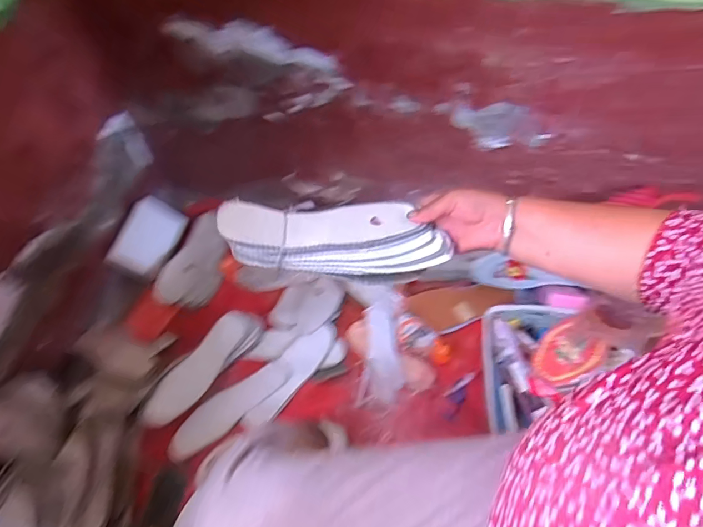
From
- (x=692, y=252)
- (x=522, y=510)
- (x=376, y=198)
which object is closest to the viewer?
(x=522, y=510)

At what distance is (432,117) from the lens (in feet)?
2.590

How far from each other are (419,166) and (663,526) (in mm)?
780

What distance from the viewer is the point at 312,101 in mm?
814

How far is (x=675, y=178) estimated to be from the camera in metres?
0.812

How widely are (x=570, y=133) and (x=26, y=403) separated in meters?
1.019

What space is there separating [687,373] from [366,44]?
64.5 centimetres

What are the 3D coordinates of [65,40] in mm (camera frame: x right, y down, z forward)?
(-471, -368, 729)

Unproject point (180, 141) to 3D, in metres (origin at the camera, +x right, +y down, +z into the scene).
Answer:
(-0.367, -0.262, 0.952)

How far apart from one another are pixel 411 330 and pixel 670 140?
0.555 m

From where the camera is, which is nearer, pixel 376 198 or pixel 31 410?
pixel 31 410

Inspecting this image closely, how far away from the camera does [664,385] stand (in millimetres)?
232

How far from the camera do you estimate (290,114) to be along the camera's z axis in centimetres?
85.2

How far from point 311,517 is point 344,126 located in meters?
0.700

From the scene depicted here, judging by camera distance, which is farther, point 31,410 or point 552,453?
point 31,410

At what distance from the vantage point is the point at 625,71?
663 mm

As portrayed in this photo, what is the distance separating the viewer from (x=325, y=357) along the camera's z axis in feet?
2.819

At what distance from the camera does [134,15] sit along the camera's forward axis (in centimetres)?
70.7

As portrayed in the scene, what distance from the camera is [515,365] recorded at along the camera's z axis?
29.29 inches

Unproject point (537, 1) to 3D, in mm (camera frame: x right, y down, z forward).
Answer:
(250, -352, 595)

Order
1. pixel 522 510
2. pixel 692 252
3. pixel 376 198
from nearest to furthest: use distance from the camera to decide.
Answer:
1. pixel 522 510
2. pixel 692 252
3. pixel 376 198

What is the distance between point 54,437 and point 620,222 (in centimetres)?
89.3

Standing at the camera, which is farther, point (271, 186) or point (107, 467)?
point (271, 186)
